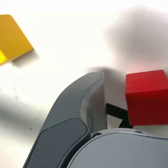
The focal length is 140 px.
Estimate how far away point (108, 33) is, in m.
0.138
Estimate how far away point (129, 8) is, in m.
0.124
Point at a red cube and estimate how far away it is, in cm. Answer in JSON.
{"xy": [149, 97], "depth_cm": 11.4}
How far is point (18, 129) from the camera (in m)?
0.248
